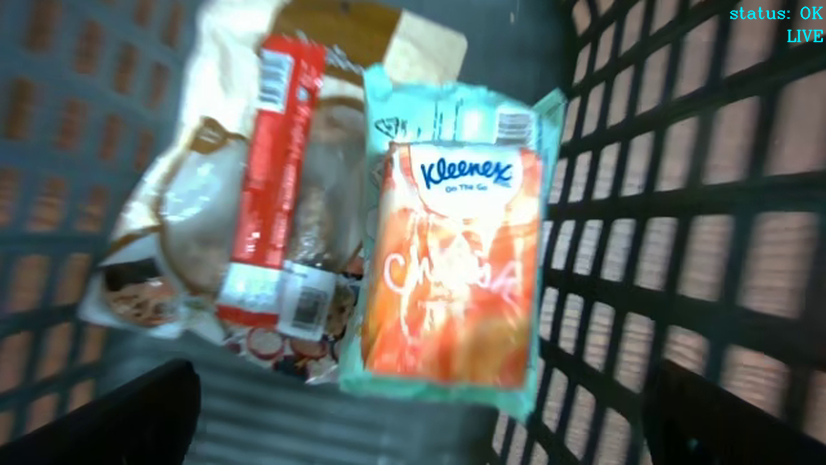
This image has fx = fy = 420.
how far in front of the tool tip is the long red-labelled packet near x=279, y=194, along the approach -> ~143 millimeters
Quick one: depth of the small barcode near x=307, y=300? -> ~231 millimeters
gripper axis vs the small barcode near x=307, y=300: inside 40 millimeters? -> nope
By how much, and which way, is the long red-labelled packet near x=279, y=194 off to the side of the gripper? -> left 73 millimeters
